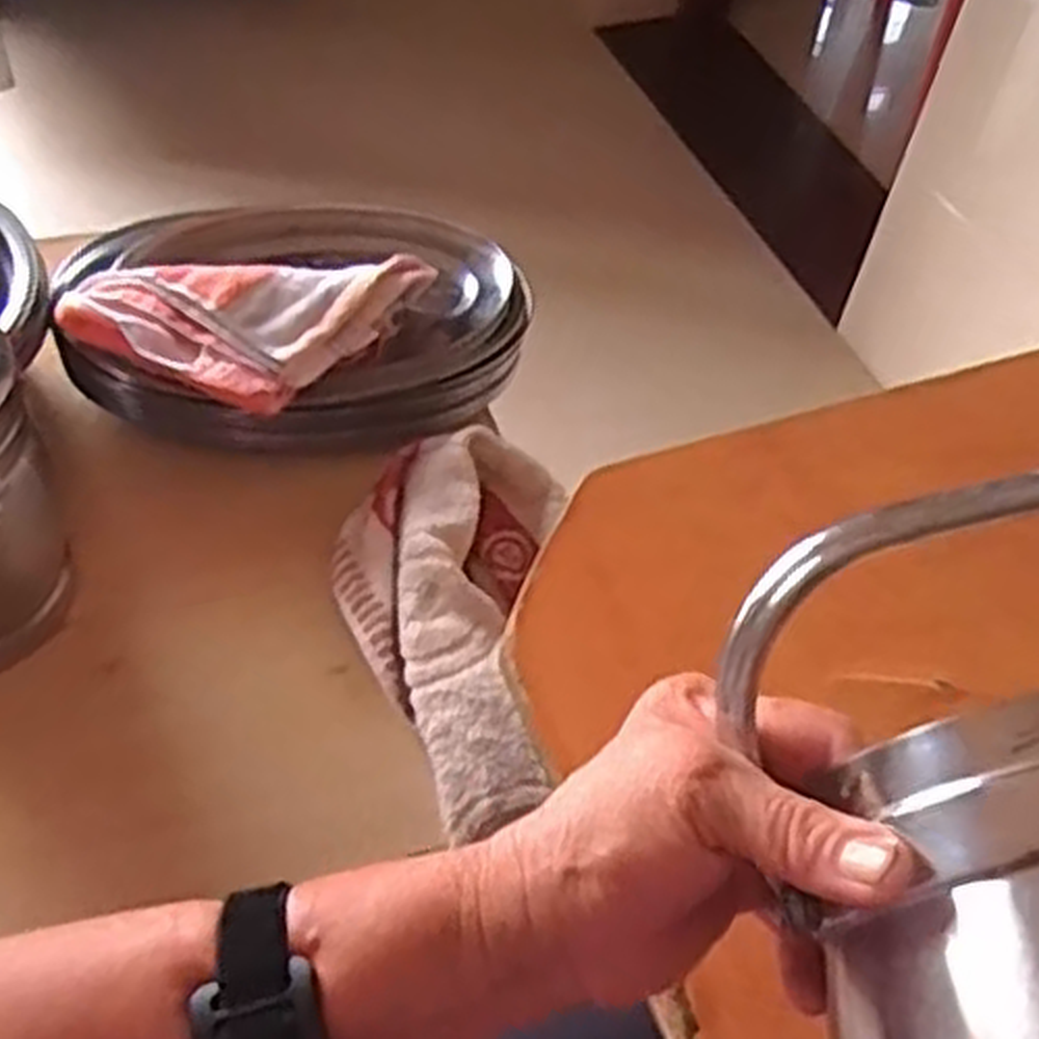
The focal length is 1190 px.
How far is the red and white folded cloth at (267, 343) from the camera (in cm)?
79.9
